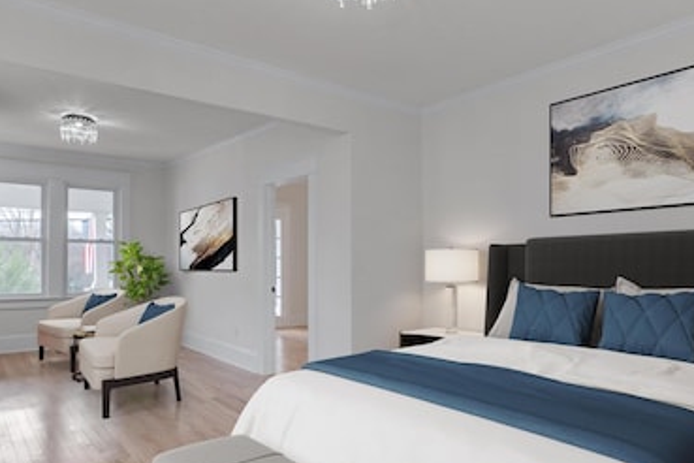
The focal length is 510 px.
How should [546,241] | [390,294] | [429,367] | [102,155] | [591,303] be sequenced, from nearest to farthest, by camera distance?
[429,367] < [591,303] < [546,241] < [390,294] < [102,155]

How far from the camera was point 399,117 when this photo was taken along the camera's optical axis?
4.72m

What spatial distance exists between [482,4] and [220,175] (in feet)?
13.1

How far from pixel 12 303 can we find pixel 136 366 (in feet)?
11.1

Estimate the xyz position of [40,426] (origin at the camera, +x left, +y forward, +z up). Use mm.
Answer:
(2181, 3328, -1383)

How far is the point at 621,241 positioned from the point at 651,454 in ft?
7.18

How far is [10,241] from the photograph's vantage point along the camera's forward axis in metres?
6.09

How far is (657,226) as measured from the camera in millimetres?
3405

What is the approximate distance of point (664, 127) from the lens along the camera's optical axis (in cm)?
340

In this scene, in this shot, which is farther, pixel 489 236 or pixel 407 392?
pixel 489 236

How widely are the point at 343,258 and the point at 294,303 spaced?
5049 mm

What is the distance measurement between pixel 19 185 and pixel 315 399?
5.95m

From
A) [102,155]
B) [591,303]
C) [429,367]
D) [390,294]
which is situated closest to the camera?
[429,367]

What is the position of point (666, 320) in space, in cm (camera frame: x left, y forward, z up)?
(-157, 269, -46)

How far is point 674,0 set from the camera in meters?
3.09

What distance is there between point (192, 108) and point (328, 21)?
2.15 metres

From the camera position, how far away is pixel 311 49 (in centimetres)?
350

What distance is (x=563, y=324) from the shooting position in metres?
3.04

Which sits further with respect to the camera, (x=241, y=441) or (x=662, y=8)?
(x=662, y=8)

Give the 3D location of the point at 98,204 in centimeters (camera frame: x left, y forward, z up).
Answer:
(352, 688, 38)

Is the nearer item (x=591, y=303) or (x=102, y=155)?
(x=591, y=303)

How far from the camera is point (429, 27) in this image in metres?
3.27

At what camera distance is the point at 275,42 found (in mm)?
3351
